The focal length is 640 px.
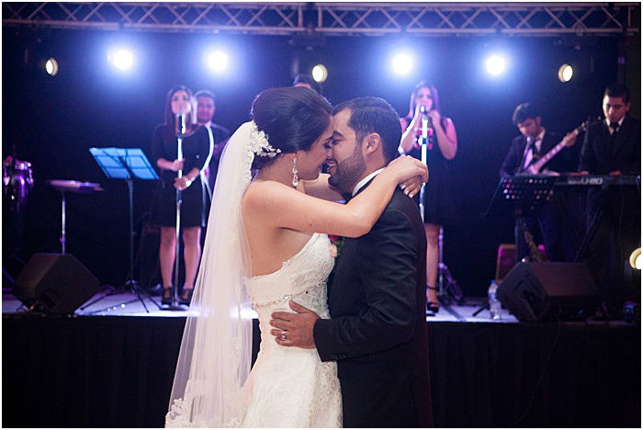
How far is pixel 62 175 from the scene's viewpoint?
8570 mm

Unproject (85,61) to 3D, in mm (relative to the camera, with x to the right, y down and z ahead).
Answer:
(-3138, -2049, 8477)

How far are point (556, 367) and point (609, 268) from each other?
1513mm

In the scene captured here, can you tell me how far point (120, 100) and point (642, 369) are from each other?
6.93m

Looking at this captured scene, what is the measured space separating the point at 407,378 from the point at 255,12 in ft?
22.1

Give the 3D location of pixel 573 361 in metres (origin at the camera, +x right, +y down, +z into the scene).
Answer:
(1.88, 1.09, 4.74)

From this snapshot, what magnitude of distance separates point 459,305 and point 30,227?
5762mm

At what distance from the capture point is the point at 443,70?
840cm

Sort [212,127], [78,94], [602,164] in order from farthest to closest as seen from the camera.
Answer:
[78,94] > [212,127] > [602,164]

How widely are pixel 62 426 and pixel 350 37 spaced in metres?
5.86

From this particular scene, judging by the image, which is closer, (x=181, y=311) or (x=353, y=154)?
(x=353, y=154)

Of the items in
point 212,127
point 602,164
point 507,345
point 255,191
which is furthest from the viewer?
point 212,127

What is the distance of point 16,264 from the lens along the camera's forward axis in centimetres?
808

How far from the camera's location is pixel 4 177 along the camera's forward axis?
22.3ft

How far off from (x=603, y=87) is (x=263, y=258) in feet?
23.1

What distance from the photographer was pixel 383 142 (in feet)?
8.44

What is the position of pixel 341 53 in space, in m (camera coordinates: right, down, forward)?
(0.26, -2.14, 8.45)

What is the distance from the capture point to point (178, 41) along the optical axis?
8.52 meters

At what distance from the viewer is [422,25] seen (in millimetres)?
8336

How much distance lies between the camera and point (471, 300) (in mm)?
7152

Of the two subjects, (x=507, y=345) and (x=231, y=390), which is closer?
(x=231, y=390)

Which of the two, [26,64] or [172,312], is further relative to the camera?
[26,64]

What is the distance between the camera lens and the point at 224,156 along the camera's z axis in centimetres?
285
